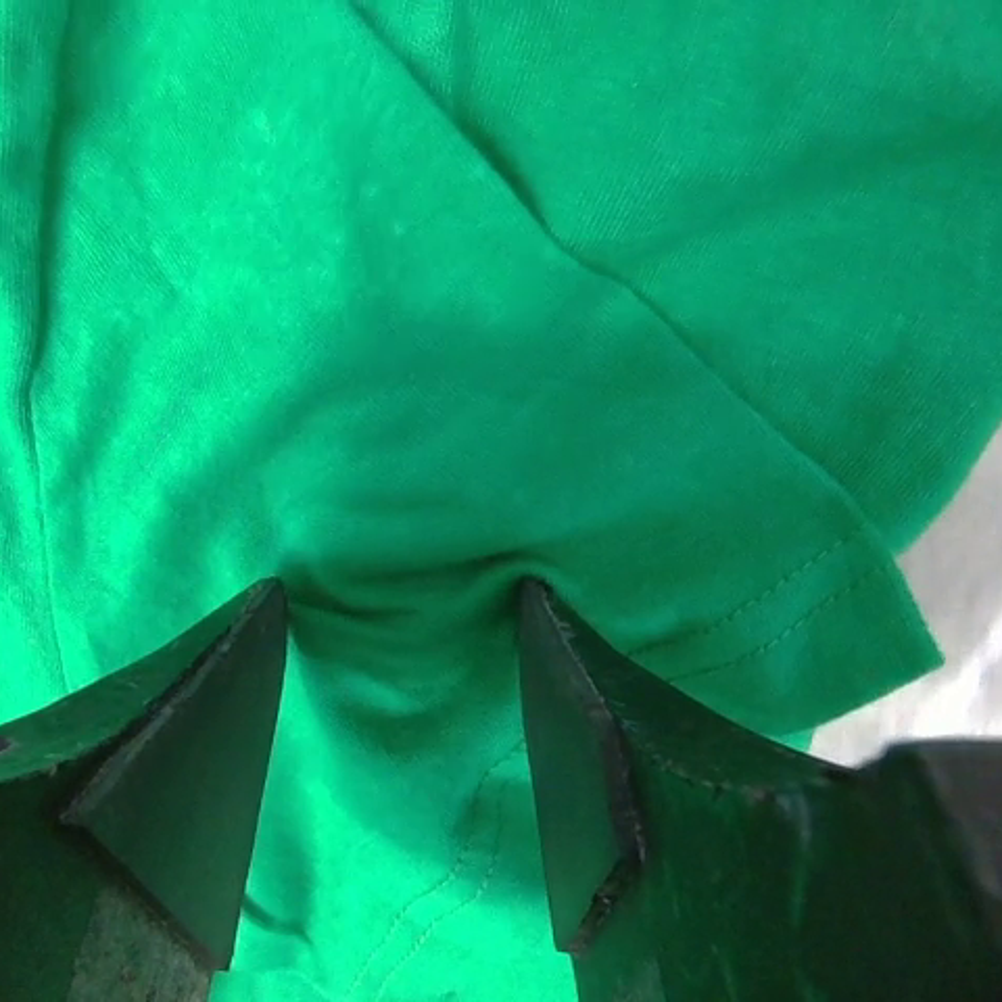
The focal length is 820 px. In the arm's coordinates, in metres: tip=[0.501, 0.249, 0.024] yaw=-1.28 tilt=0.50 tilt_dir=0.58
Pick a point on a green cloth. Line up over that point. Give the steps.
Green cloth: at (153, 303)
Where the gripper would land: (398, 598)
Error right in the picture ≈ -0.038 m
Error up in the picture ≈ 0.053 m
Picture right, in the arm's axes = (cos(yaw), sin(yaw)) = (cos(-1.28), sin(-1.28)) = (0.287, -0.958)
Picture up, in the arm's axes = (-sin(yaw), cos(yaw)) = (0.958, 0.287)
Move = error right · picture right + error up · picture up = -0.038 · (0.287, -0.958) + 0.053 · (0.958, 0.287) = (0.040, 0.052) m
Target = tip + move = (0.501, 0.249) + (0.040, 0.052) = (0.541, 0.301) m
Distance to move = √(0.040² + 0.052²) = 0.066 m
Already lined up (within 0.02 m)? 0.066 ≥ 0.02, so no
